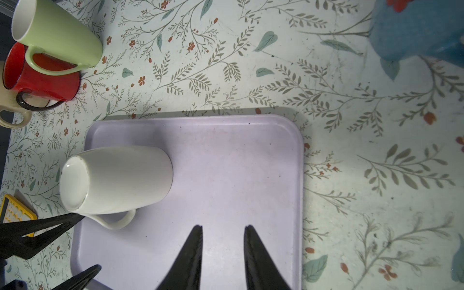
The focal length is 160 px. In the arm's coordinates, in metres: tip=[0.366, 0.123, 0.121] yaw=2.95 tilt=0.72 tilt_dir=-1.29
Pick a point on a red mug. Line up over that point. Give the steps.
Red mug: pixel (65, 86)
Going straight down, the gripper lands at: (255, 201)
Offset right in the image ≈ -0.387 m
Offset up in the image ≈ 0.198 m
Image right, in the arm's axes = (cos(yaw), sin(yaw)) = (cos(2.95), sin(2.95)) = (-0.982, 0.190)
Image up, in the arm's axes = (-sin(yaw), cos(yaw)) = (-0.190, -0.982)
Move = offset right · image right + offset up · image up = -0.387 · (-0.982, 0.190) + 0.198 · (-0.190, -0.982) = (0.342, -0.268) m
New position = tip + move = (0.366, 0.123) + (0.342, -0.268) = (0.708, -0.145) m
Length of the move = √(0.342² + (-0.268)²) = 0.434 m
Already lined up (within 0.02 m)? 0.434 ≥ 0.02, so no
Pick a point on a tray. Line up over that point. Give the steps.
Tray: pixel (235, 156)
Going straight down, the gripper lands at: (255, 201)
Offset right in the image ≈ -0.024 m
Offset up in the image ≈ 0.050 m
Image right, in the arm's axes = (cos(yaw), sin(yaw)) = (cos(2.95), sin(2.95)) = (-0.982, 0.190)
Image up, in the arm's axes = (-sin(yaw), cos(yaw)) = (-0.190, -0.982)
Move = offset right · image right + offset up · image up = -0.024 · (-0.982, 0.190) + 0.050 · (-0.190, -0.982) = (0.014, -0.054) m
New position = tip + move = (0.366, 0.123) + (0.014, -0.054) = (0.380, 0.069) m
Length of the move = √(0.014² + (-0.054)²) = 0.056 m
Already lined up (within 0.02 m)? 0.056 ≥ 0.02, so no
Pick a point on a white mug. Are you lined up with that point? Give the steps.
White mug: pixel (112, 179)
Going straight down, the gripper lands at: (255, 201)
Offset right in the image ≈ -0.131 m
Offset up in the image ≈ 0.026 m
Image right, in the arm's axes = (cos(yaw), sin(yaw)) = (cos(2.95), sin(2.95)) = (-0.982, 0.190)
Image up, in the arm's axes = (-sin(yaw), cos(yaw)) = (-0.190, -0.982)
Move = offset right · image right + offset up · image up = -0.131 · (-0.982, 0.190) + 0.026 · (-0.190, -0.982) = (0.124, -0.050) m
New position = tip + move = (0.366, 0.123) + (0.124, -0.050) = (0.490, 0.073) m
Length of the move = √(0.124² + (-0.050)²) = 0.134 m
Lined up (within 0.02 m)? 0.134 ≥ 0.02, so no
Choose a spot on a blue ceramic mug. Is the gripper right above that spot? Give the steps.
Blue ceramic mug: pixel (403, 28)
Going straight down, the gripper lands at: (255, 201)
Offset right in the image ≈ 0.124 m
Offset up in the image ≈ 0.132 m
Image right, in the arm's axes = (cos(yaw), sin(yaw)) = (cos(2.95), sin(2.95)) = (-0.982, 0.190)
Image up, in the arm's axes = (-sin(yaw), cos(yaw)) = (-0.190, -0.982)
Move = offset right · image right + offset up · image up = 0.124 · (-0.982, 0.190) + 0.132 · (-0.190, -0.982) = (-0.147, -0.106) m
New position = tip + move = (0.366, 0.123) + (-0.147, -0.106) = (0.219, 0.017) m
Length of the move = √((-0.147)² + (-0.106)²) = 0.181 m
Lined up (within 0.02 m)? 0.181 ≥ 0.02, so no
